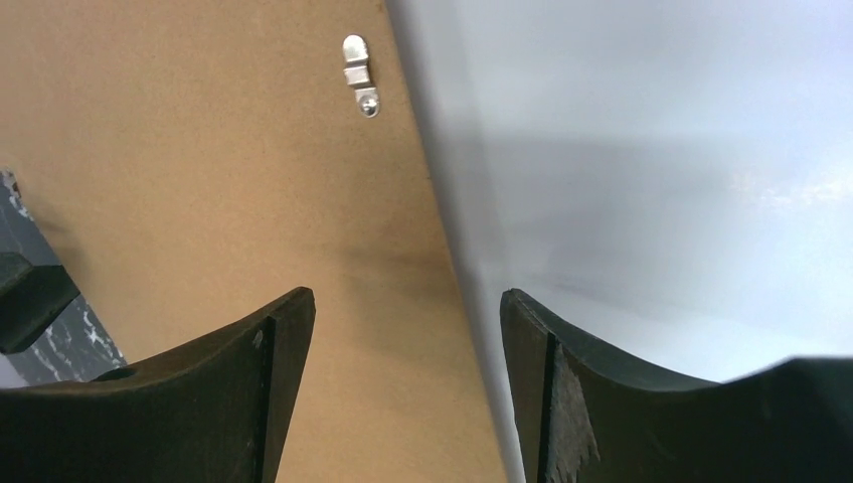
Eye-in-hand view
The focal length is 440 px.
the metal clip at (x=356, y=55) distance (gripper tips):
8.0 cm.
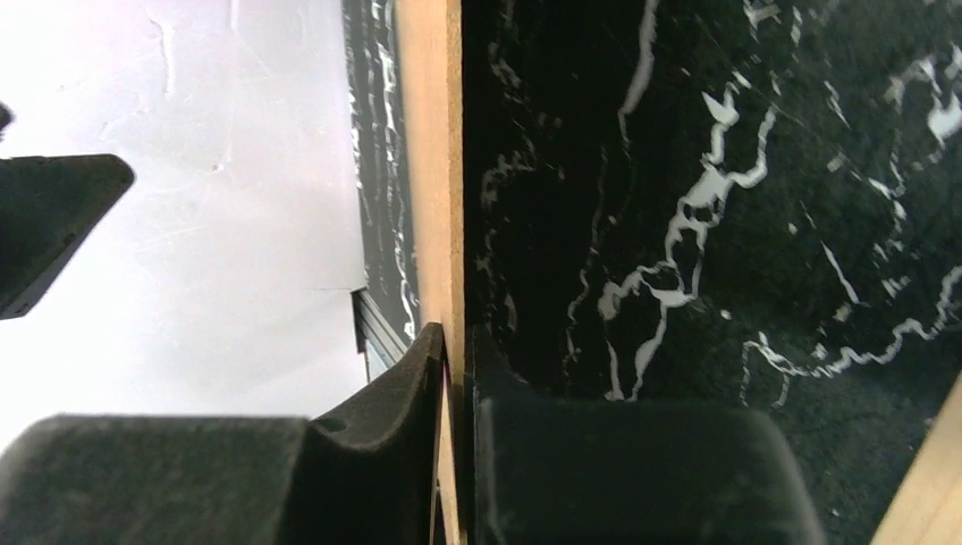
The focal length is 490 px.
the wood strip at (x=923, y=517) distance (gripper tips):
13.8 cm.
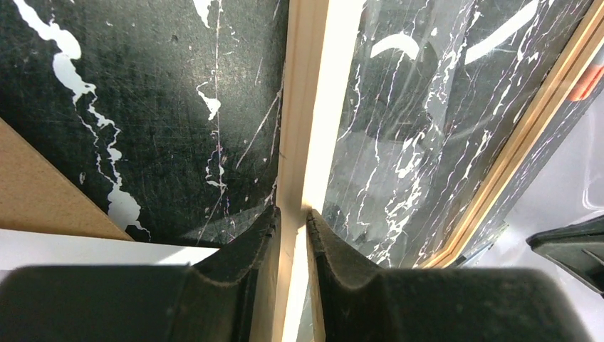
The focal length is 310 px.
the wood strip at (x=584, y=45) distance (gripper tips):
35.2 cm.
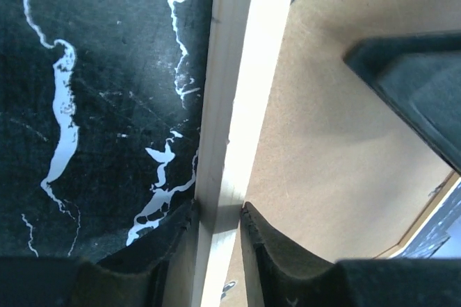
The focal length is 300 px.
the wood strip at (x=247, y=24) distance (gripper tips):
8.6 cm.
